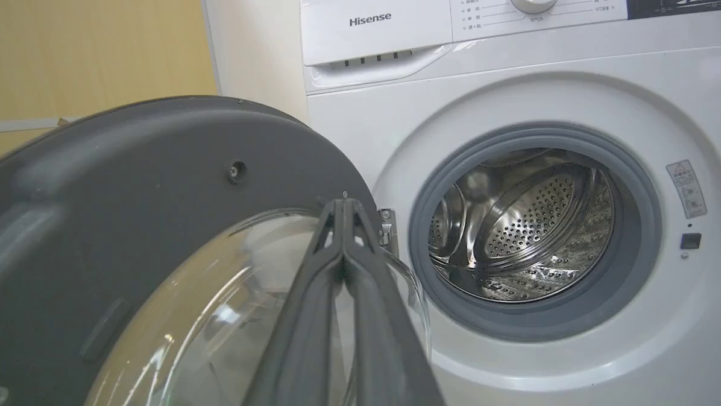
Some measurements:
What depth does the camera see the spot at (31, 126) at? Approximately 0.519 m
I want to know how far the spot at (510, 225) is from the camera. Approximately 0.768 m
Estimate the true distance between the spot at (413, 126) and the spot at (453, 36). Approximately 0.120 m
